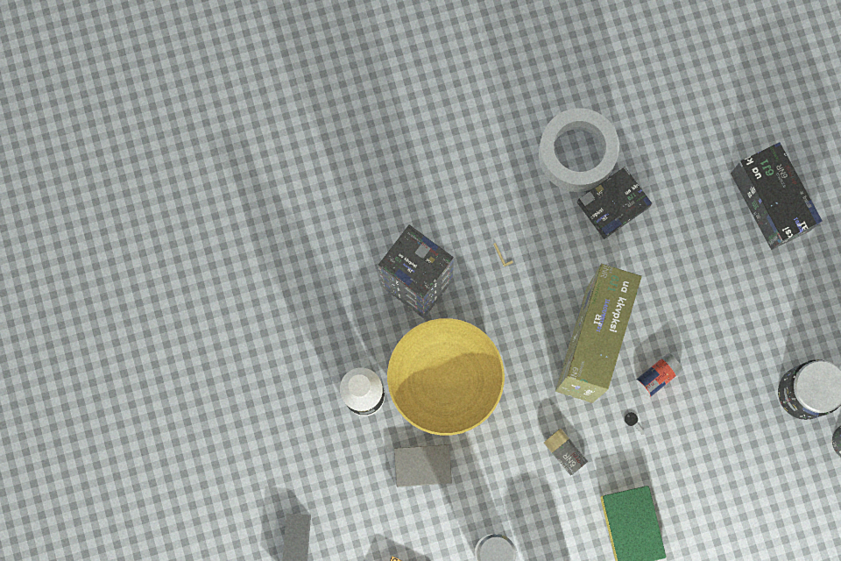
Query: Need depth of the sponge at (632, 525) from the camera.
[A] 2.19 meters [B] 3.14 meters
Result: [A]
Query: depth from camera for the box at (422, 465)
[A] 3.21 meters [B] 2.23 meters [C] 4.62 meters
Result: [B]
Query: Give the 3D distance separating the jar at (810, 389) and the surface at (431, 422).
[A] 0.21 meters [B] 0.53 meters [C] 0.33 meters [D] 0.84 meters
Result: [B]
